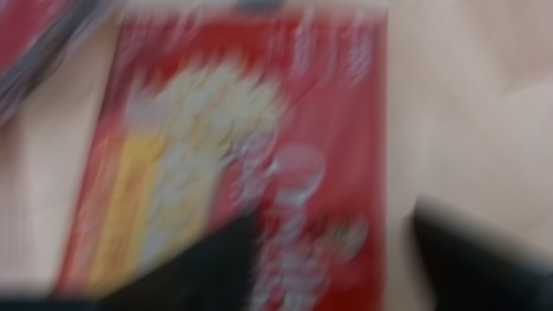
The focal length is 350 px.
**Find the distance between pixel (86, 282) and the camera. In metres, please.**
About 0.107 m.

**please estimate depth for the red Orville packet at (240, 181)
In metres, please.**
About 0.111 m.

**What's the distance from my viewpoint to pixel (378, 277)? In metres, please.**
About 0.101 m.

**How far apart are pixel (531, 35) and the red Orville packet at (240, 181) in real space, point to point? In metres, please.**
About 0.122 m.

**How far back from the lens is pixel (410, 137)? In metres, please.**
About 0.121 m.

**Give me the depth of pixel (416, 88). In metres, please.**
About 0.126 m.

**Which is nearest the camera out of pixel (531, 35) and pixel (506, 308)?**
Pixel (506, 308).

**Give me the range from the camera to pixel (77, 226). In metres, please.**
About 0.113 m.

